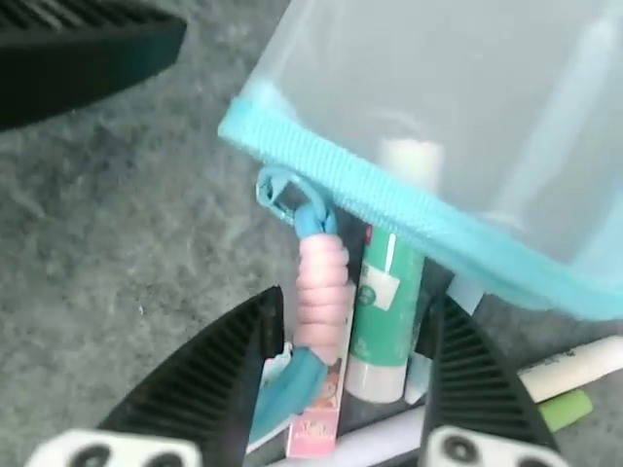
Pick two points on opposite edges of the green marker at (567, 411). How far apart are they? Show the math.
Real size: about 1.1 cm
Edge pixels: (560, 395), (573, 422)
Apparent size = sqrt((573 - 560)^2 + (422 - 395)^2) = 30 px
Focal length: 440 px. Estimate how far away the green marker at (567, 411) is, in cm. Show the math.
Distance from the camera = focal length * real size / apparent size = 440 * 1.1 / 30 = 16.1 cm
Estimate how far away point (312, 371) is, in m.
0.117
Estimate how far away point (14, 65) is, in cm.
6.9
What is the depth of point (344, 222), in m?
0.148
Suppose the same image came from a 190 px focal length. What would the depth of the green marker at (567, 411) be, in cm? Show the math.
Distance from the camera = focal length * real size / apparent size = 190 * 1.1 / 30 = 7.0 cm
